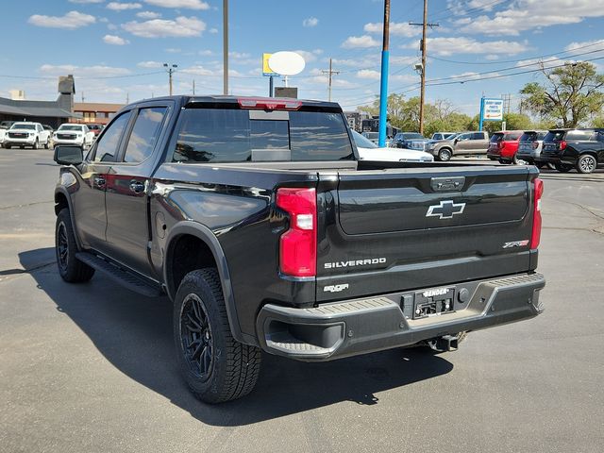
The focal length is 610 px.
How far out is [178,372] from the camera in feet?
14.3

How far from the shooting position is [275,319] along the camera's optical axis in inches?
124

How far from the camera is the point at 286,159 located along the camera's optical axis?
5059 mm

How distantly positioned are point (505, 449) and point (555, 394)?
3.04 ft

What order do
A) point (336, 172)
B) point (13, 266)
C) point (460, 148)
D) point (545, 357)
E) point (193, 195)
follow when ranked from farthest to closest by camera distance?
point (460, 148) → point (13, 266) → point (545, 357) → point (193, 195) → point (336, 172)

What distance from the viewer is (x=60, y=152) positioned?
639 centimetres

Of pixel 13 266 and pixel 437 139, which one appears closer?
pixel 13 266

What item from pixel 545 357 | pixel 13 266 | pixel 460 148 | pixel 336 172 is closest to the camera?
pixel 336 172

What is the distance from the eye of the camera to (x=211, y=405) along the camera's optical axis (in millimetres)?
3826

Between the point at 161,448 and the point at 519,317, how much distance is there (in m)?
2.28

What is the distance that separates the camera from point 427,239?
348cm

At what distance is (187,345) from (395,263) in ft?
5.17

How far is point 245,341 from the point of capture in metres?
3.39

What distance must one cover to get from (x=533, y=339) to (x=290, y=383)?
7.53 ft

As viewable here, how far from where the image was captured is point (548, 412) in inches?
148

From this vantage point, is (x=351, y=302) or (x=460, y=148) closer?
(x=351, y=302)

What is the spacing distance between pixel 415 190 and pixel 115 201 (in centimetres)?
291

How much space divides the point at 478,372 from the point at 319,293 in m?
1.90

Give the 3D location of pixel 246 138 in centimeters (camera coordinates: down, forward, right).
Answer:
(-71, 489, -44)

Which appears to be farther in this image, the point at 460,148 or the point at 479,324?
the point at 460,148

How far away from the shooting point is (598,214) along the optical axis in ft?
42.7

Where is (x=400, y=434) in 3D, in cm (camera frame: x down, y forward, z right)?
(118, 346, 56)

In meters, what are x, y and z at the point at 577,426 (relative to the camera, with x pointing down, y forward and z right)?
(1.17, 3.57, 1.61)
